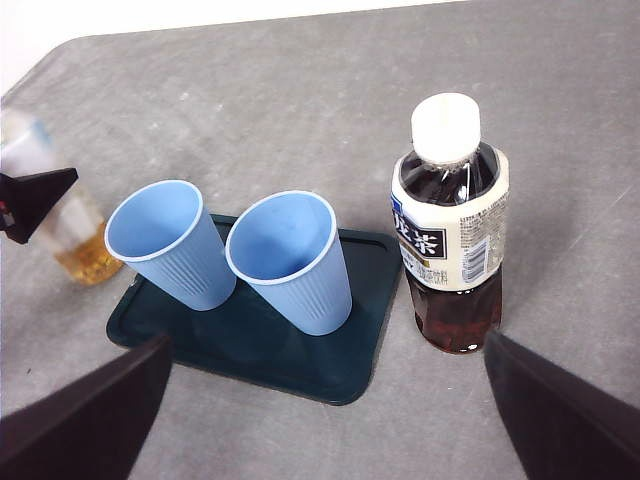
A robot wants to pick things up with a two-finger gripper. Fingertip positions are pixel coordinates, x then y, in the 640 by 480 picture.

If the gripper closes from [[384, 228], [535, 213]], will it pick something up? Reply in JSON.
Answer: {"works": false, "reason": "misses"}

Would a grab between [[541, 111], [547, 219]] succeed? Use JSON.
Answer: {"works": false, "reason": "misses"}

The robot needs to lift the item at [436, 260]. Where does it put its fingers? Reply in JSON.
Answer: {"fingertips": [[380, 180], [526, 164]]}

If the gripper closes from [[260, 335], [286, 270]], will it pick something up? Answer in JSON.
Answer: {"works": true}

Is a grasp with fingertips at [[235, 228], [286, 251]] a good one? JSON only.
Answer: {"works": true}

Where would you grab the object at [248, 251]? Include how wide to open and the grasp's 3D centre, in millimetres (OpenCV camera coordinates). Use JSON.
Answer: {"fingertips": [[245, 303], [355, 247]], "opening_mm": 90, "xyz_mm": [-20, 27, 330]}

